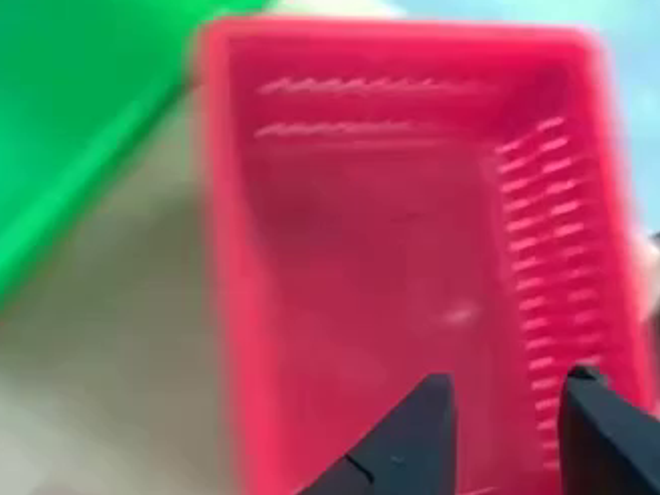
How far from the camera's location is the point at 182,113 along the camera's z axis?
38.7 cm

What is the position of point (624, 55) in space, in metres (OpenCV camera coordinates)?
(0.690, -0.454, 1.458)

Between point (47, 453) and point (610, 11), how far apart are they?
1534mm

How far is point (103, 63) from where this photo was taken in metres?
0.38

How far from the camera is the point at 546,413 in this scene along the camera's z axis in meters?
0.33

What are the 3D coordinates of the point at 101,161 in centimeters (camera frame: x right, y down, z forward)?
(-7.4, -2.8, 23.6)

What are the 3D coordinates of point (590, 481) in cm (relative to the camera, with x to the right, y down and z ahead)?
(3.5, 3.1, 8.1)

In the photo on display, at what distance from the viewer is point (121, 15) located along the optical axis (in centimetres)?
38.3

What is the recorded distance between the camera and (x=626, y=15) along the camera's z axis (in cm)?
148.0

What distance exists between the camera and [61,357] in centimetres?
35.5

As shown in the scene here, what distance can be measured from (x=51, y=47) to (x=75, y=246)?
0.11 meters

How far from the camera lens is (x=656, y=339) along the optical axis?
0.38 m

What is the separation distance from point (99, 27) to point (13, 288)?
145 millimetres

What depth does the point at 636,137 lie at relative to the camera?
1.42 meters

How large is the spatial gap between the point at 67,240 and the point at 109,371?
71 millimetres

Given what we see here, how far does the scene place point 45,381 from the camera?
35.2 cm
